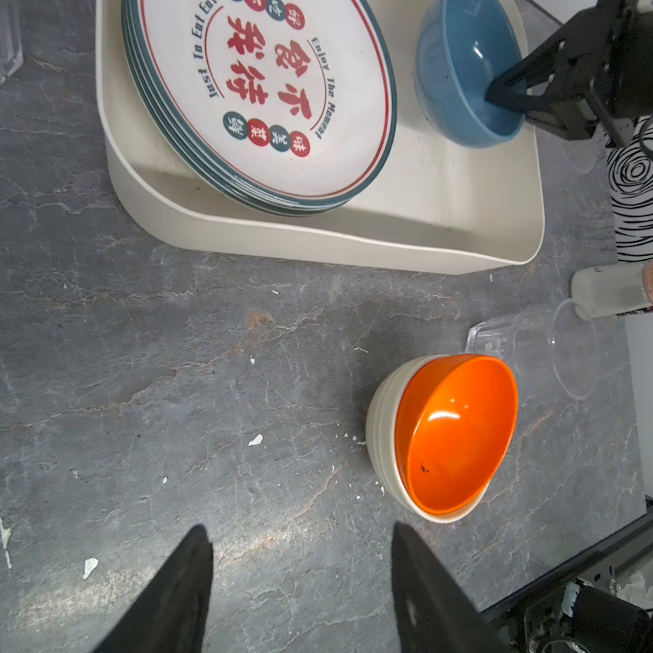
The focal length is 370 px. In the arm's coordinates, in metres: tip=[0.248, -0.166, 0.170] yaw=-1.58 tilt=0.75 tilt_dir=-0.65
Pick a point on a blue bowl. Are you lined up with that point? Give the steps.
Blue bowl: pixel (468, 48)
Where the gripper would land if lowered straight down: (173, 444)
Error right in the image ≈ 0.218 m
Error up in the image ≈ 0.304 m
Image right, in the arm's axes = (cos(yaw), sin(yaw)) = (cos(-1.58), sin(-1.58)) = (-0.009, -1.000)
Image up, in the arm's axes = (-sin(yaw), cos(yaw)) = (1.000, -0.009)
Move = error right * image right + error up * image up = 0.218 * (-0.009, -1.000) + 0.304 * (1.000, -0.009) = (0.302, -0.221) m
Goal = tip + move = (0.248, -0.166) + (0.302, -0.221) = (0.550, -0.387) m
Length of the move = sqrt(0.302^2 + (-0.221)^2) = 0.374 m
Lined up (within 0.02 m)? 0.374 >= 0.02, so no
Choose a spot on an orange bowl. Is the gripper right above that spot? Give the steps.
Orange bowl: pixel (457, 409)
Where the gripper would land if lowered straight down: (173, 444)
Error right in the image ≈ 0.205 m
Error up in the image ≈ 0.017 m
Image right, in the arm's axes = (cos(yaw), sin(yaw)) = (cos(-1.58), sin(-1.58)) = (-0.009, -1.000)
Image up, in the arm's axes = (-sin(yaw), cos(yaw)) = (1.000, -0.009)
Move = error right * image right + error up * image up = 0.205 * (-0.009, -1.000) + 0.017 * (1.000, -0.009) = (0.015, -0.205) m
Goal = tip + move = (0.248, -0.166) + (0.015, -0.205) = (0.263, -0.371) m
Length of the move = sqrt(0.015^2 + (-0.205)^2) = 0.206 m
Lined up (within 0.02 m)? 0.206 >= 0.02, so no
